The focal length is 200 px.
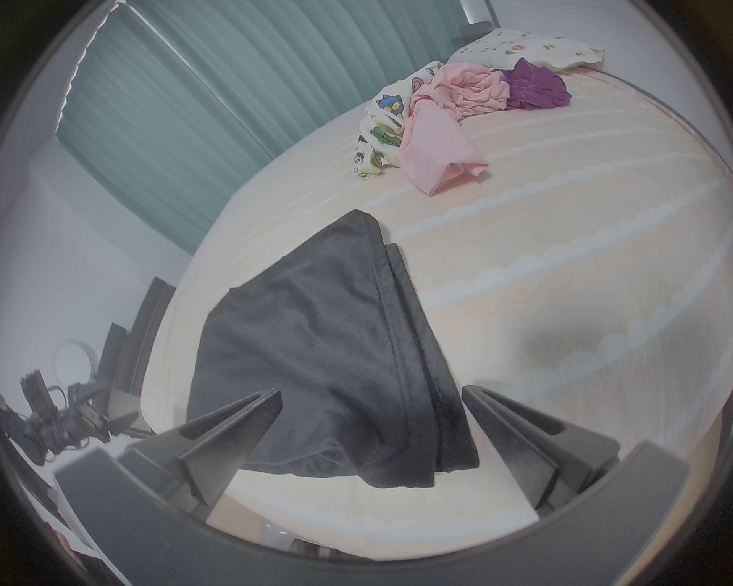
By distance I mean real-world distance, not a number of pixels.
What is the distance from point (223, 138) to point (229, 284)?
5.192ft

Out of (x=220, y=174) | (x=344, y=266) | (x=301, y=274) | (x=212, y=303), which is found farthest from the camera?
(x=220, y=174)

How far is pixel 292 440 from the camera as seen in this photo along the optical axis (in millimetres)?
119

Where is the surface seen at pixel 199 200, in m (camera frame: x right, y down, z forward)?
(-1.599, -0.894, 1.441)

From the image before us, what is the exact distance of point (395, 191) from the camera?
229 mm

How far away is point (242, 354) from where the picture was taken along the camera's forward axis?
189mm

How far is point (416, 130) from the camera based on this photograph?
0.195 meters

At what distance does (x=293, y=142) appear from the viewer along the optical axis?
47.39 inches

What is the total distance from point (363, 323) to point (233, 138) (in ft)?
5.953

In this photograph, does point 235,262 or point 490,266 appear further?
point 235,262

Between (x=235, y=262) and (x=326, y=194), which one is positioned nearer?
(x=326, y=194)

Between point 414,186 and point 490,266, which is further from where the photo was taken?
point 414,186

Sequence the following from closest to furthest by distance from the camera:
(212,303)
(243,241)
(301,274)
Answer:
(301,274), (212,303), (243,241)

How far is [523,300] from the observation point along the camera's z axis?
0.110 meters

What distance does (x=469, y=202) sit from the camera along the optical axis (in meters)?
0.169

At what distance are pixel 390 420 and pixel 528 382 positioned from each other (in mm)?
84

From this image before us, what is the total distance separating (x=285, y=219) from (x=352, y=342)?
314mm

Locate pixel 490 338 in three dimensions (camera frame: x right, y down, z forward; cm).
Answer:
(7.8, 2.8, 11.1)

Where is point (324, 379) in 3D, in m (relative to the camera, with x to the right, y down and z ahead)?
(-0.030, 0.061, 0.133)

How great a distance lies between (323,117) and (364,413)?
5.417 feet

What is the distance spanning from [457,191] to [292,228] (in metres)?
0.259

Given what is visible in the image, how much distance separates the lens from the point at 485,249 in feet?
0.460

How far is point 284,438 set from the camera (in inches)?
4.83
